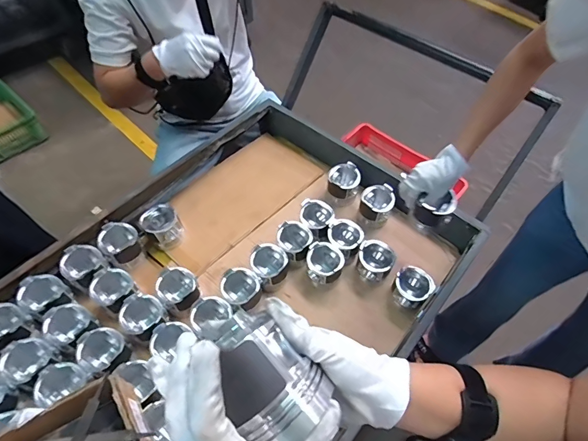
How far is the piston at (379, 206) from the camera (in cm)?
103.9
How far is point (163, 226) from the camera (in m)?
0.92
